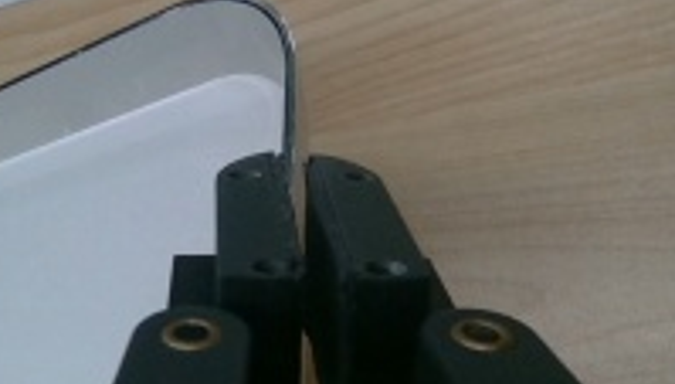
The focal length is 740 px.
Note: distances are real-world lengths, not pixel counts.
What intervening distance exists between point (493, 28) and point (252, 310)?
126 mm

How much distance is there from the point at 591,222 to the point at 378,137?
0.166ft

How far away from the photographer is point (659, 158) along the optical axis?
15.3 centimetres

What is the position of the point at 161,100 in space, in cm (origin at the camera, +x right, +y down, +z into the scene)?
(-4.8, -2.5, 19.5)

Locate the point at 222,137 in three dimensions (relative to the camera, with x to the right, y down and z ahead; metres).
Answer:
(-0.029, -0.014, 0.184)

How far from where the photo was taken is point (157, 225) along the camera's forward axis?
0.178 metres

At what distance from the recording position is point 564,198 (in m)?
0.155

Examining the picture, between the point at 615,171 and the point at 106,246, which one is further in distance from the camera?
the point at 106,246

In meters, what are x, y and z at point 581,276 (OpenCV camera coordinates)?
(0.045, 0.016, 0.146)

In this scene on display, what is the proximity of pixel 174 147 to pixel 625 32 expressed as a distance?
10.8 cm

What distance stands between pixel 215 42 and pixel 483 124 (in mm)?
67

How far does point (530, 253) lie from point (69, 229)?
0.373ft

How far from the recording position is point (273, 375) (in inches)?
3.09

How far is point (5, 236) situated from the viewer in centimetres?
19.4

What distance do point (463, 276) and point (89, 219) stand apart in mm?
96

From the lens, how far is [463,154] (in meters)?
0.167

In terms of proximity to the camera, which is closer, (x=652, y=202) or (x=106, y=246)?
(x=652, y=202)

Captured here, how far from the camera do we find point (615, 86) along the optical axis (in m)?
0.164

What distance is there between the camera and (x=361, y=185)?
0.313 ft

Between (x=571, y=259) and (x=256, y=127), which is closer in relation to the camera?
(x=571, y=259)

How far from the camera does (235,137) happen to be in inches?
7.17
